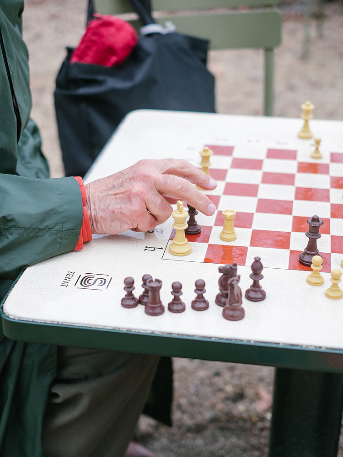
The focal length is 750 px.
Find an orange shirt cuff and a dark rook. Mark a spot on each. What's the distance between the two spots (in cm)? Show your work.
Orange shirt cuff: pixel (85, 219), depth ≈ 98.2 cm
Dark rook: pixel (154, 298), depth ≈ 86.6 cm
Difference in the image plane ≈ 13.2 cm
Depth difference = 98.2 - 86.6 = 11.6 cm
Straight-line distance = sqrt(difference in the image plane^2 + depth difference^2) = sqrt(13.2^2 + 11.6^2) = 17.6 cm
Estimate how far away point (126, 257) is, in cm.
97.7
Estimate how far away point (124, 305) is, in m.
0.882
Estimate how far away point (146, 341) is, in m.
0.852
